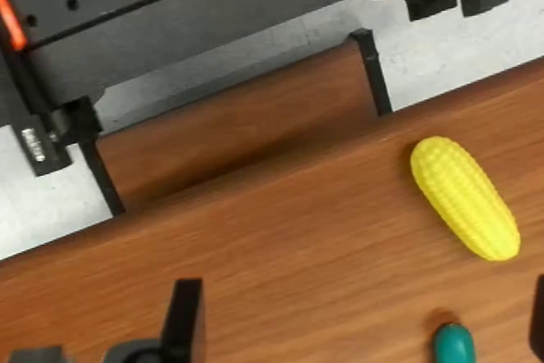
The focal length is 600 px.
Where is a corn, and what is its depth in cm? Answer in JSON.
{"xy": [451, 178], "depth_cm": 33.6}
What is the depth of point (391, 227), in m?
0.375
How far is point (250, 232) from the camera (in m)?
0.367
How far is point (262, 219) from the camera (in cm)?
36.5
